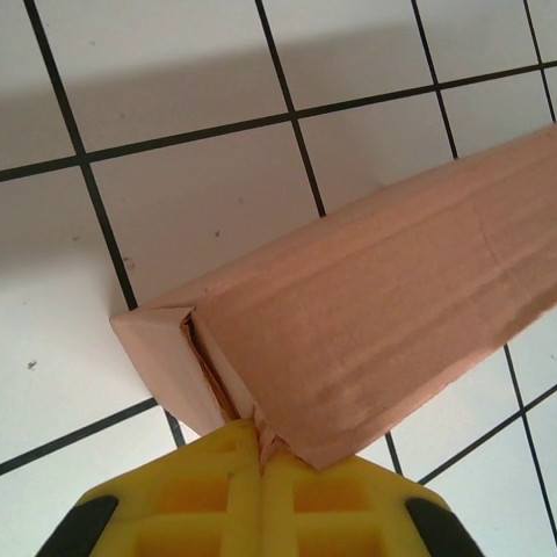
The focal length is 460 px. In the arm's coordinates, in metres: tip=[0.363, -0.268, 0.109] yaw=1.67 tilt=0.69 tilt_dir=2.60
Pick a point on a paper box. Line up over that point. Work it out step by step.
Paper box: pixel (404, 315)
Where the gripper would land: (153, 388)
Gap right in the picture: about 0.036 m
Gap up in the picture: about 0.028 m
Picture right, in the arm's axes = (cos(yaw), sin(yaw)) = (cos(1.67), sin(1.67)) = (-0.099, 0.995)
Picture up, in the arm's axes = (-sin(yaw), cos(yaw)) = (-0.995, -0.099)
Move = gap right * picture right + gap up * picture up = 0.036 * (-0.099, 0.995) + 0.028 * (-0.995, -0.099) = (-0.031, 0.033) m
Goal = tip + move = (0.363, -0.268) + (-0.031, 0.033) = (0.332, -0.235) m
Distance to move = sqrt((-0.031)^2 + 0.033^2) = 0.045 m
Lined up before moving (within 0.02 m)? 0.045 >= 0.02, so no
